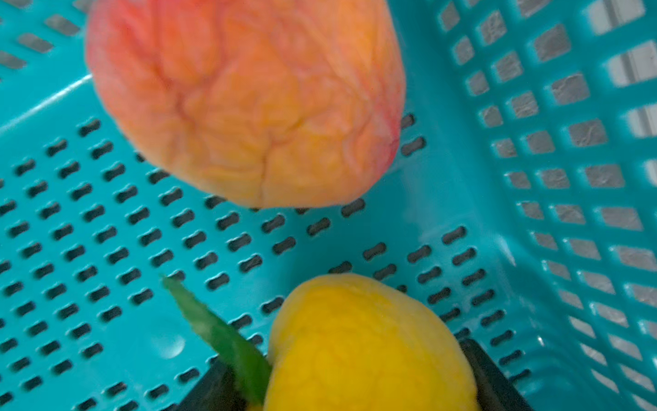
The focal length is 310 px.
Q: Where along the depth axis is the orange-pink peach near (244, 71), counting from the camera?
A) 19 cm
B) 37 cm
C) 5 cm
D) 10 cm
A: C) 5 cm
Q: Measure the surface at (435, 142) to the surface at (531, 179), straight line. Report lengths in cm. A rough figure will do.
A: 3 cm
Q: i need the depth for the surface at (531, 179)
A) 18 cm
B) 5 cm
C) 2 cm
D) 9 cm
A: D) 9 cm
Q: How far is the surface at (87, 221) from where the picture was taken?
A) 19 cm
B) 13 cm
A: B) 13 cm
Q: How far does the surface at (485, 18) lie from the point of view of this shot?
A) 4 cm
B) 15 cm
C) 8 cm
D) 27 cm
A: C) 8 cm
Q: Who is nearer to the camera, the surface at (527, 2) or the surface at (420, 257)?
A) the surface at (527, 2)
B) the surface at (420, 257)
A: A) the surface at (527, 2)
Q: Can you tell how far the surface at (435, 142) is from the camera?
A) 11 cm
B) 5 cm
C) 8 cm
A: A) 11 cm
